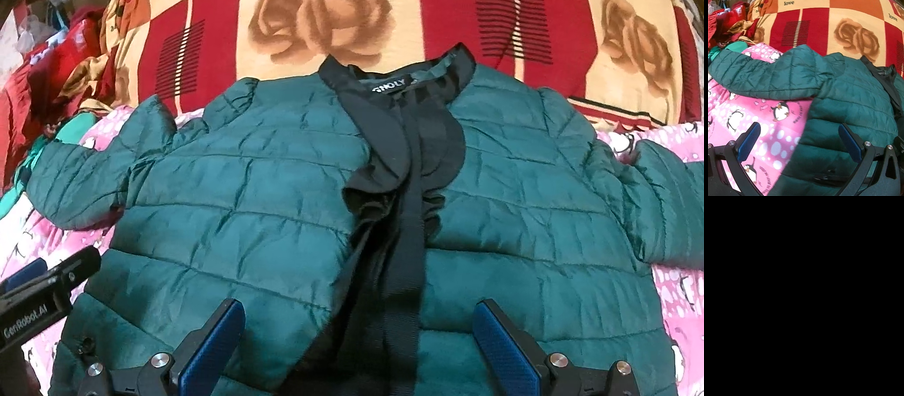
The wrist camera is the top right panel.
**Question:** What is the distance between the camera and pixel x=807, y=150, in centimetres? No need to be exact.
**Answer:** 12

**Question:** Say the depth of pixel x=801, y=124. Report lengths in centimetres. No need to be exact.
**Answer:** 16

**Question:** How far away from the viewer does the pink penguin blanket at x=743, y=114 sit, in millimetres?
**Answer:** 175

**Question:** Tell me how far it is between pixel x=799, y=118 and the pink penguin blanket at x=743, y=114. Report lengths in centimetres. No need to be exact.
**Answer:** 13

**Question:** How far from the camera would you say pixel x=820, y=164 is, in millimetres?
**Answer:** 102

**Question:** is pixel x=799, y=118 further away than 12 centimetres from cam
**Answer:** yes

